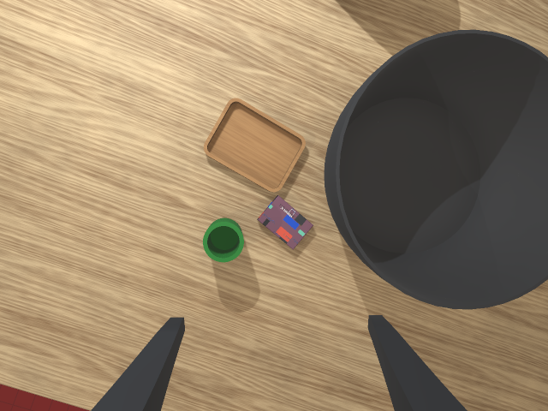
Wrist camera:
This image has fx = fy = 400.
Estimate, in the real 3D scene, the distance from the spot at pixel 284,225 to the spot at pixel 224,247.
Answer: 7.8cm
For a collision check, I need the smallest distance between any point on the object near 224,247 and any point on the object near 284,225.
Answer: 2.3cm
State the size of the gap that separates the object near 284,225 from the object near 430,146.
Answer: 2.9cm
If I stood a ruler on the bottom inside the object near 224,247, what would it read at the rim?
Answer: 5.7cm
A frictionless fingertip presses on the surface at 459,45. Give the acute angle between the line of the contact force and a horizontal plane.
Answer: 4°
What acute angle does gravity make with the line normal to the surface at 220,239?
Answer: 0°
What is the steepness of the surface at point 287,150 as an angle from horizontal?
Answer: 0°
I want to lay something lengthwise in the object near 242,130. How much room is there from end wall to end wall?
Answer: 9.8cm
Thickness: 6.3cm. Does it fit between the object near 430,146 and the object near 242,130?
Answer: Nope
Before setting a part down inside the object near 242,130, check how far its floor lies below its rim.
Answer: 1.1cm
